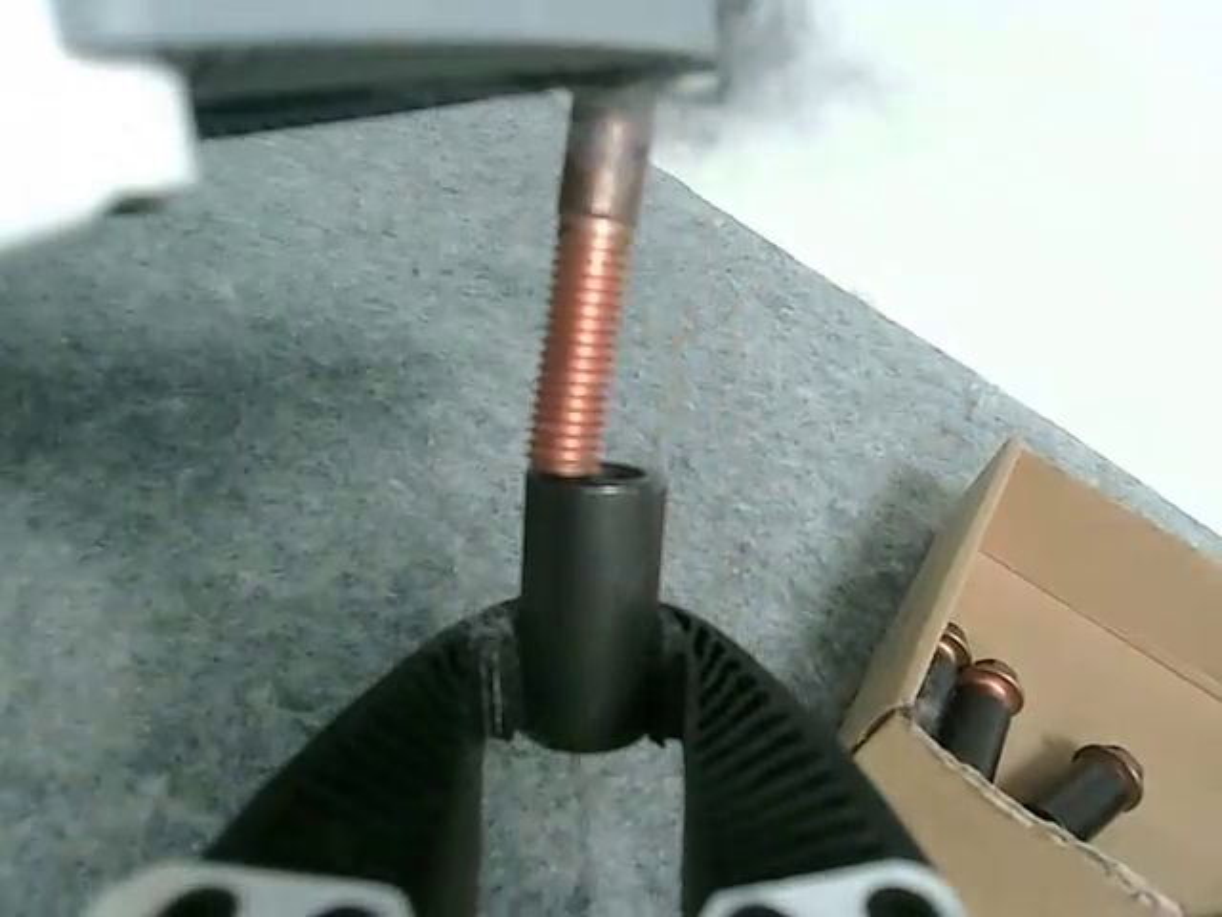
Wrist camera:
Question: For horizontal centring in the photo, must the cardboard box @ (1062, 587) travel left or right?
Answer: left

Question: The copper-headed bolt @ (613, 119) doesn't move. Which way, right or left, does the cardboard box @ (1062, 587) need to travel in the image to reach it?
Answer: left

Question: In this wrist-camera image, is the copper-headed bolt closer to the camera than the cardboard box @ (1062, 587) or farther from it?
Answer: closer

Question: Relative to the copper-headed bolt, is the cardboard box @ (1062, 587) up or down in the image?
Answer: down

